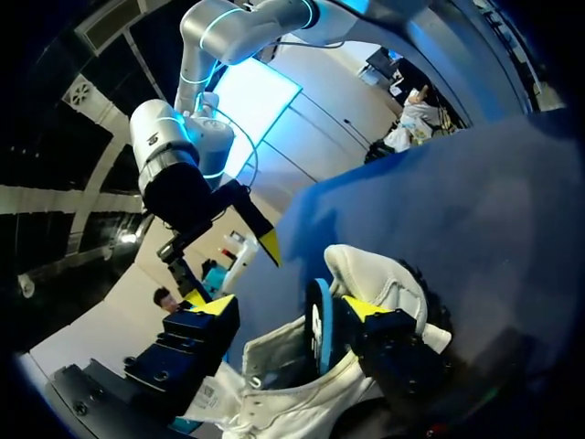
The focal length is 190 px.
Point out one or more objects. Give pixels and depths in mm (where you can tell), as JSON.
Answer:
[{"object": "shoe", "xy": [384, 279], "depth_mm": 115}, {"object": "insole", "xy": [319, 324]}]

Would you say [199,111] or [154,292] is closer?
[199,111]

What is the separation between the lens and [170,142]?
7.92 inches

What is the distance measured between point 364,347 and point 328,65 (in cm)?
294.4

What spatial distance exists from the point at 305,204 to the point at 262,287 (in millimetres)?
356

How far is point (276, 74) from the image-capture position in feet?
3.917

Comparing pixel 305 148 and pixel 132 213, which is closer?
pixel 305 148

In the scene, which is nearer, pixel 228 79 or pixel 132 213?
pixel 228 79

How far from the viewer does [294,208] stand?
0.851 metres

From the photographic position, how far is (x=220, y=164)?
1.177ft

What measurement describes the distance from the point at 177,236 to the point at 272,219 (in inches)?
79.33

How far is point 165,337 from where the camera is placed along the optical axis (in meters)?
0.060

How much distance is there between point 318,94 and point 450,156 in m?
2.396

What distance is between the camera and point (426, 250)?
178mm

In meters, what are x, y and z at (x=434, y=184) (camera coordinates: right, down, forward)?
(0.205, -0.057, 0.216)

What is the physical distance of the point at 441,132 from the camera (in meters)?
1.333

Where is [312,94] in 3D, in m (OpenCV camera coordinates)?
(0.265, -1.625, 2.030)

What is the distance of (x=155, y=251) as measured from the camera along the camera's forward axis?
2147 mm
